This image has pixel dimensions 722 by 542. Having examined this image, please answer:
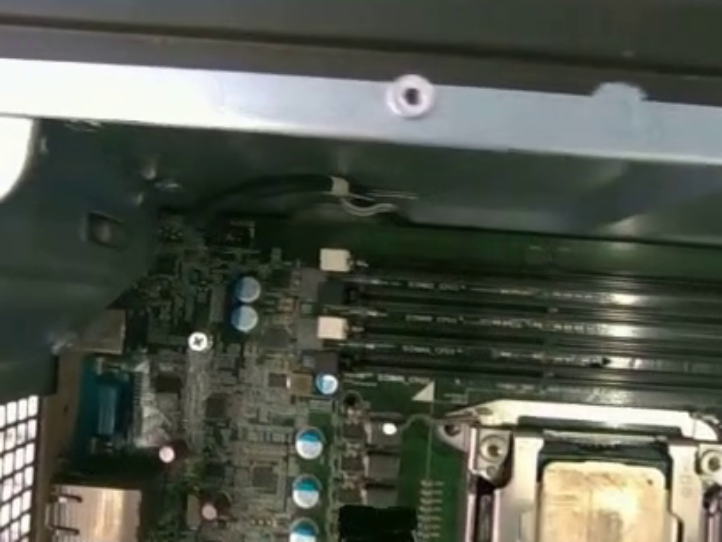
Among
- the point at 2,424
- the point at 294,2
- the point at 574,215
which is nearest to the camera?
the point at 294,2

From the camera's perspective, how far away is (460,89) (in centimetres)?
7.8

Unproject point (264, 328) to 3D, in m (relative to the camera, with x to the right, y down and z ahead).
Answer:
(-0.031, 0.018, 0.223)

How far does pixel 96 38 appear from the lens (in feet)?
0.25

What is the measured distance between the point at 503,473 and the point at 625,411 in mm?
44

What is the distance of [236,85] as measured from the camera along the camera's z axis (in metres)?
0.08

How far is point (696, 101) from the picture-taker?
0.08m

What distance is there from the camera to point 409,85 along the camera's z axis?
0.08m

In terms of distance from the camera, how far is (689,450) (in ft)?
0.72

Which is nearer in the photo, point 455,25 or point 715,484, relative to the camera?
point 455,25

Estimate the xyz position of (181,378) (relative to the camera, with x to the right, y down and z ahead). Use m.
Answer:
(-0.057, 0.034, 0.221)

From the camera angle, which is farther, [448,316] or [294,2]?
[448,316]

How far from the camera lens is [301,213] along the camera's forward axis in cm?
21.4

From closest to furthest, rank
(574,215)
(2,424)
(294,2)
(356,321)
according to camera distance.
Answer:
(294,2)
(2,424)
(574,215)
(356,321)

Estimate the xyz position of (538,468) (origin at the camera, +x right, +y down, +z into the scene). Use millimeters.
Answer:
(55, 61, 219)

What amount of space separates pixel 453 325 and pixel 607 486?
0.07 metres

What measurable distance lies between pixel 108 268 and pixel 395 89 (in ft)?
0.32

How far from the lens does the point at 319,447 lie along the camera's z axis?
0.701 feet

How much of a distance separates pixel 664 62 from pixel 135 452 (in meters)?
0.19

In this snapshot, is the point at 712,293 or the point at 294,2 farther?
the point at 712,293

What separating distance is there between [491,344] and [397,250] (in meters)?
0.04

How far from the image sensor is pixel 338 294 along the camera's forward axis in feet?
0.68

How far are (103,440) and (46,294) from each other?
0.10m
